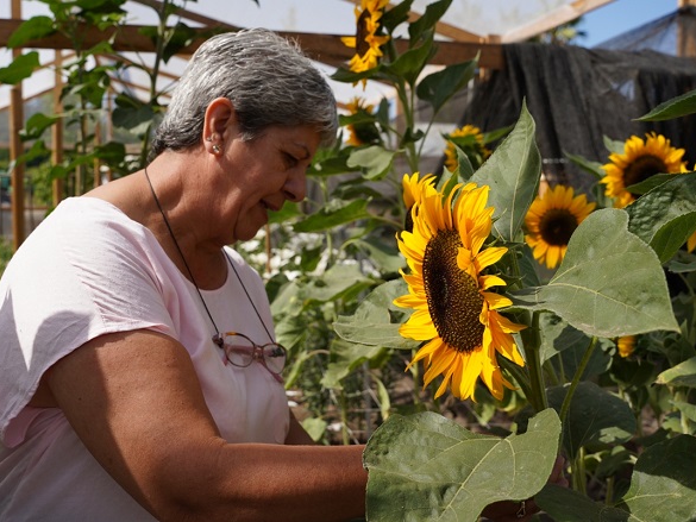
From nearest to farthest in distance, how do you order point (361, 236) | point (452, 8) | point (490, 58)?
point (361, 236) → point (490, 58) → point (452, 8)

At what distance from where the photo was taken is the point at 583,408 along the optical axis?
3.64ft

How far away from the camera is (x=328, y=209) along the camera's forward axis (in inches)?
81.6

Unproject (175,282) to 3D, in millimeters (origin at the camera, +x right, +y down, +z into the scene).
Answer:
(-260, 32, 1364)

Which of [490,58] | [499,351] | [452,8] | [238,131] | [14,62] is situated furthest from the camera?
[452,8]

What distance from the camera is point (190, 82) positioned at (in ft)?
4.79

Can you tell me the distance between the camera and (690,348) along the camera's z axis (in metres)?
1.42

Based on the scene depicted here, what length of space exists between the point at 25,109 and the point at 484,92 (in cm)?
644

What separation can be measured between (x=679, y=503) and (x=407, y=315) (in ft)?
1.28

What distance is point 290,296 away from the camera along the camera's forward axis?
244cm

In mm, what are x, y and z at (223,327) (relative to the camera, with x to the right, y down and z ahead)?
(-215, 115, 1560)

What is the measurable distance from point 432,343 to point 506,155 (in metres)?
0.22

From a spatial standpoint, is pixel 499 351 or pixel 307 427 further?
pixel 307 427

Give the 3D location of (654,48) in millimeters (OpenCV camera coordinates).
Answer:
(1489, -1033, 4409)

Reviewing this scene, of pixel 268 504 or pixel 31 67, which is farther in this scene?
pixel 31 67

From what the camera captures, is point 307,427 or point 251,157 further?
point 307,427

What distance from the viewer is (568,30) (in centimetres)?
1812

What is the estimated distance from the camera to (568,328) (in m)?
1.09

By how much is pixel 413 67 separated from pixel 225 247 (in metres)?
0.52

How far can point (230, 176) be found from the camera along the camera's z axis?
1.43 m

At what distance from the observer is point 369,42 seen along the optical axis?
1.77m

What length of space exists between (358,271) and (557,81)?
192 centimetres

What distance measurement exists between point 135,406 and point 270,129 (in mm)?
541
